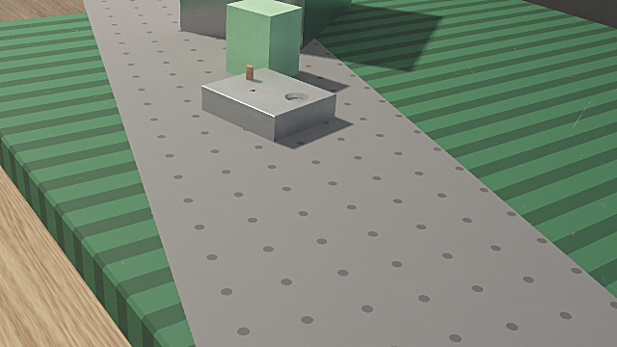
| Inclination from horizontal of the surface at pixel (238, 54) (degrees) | 90 |
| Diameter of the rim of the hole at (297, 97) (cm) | 1.8 |
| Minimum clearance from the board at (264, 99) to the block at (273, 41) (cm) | 1.1 |
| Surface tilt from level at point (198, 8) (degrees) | 90 |
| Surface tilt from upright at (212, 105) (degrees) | 0 |
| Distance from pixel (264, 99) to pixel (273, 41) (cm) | 8.6 |
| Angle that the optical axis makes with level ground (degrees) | 27 |
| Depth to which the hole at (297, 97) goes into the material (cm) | 0.4 |
